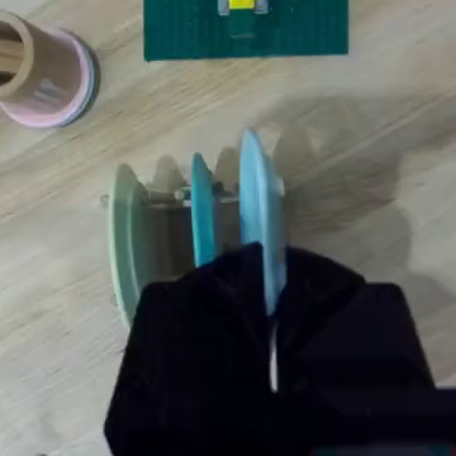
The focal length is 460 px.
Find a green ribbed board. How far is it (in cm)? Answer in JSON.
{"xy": [303, 29], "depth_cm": 35.7}
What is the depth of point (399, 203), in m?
0.355
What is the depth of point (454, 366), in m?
0.352
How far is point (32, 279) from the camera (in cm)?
38.2
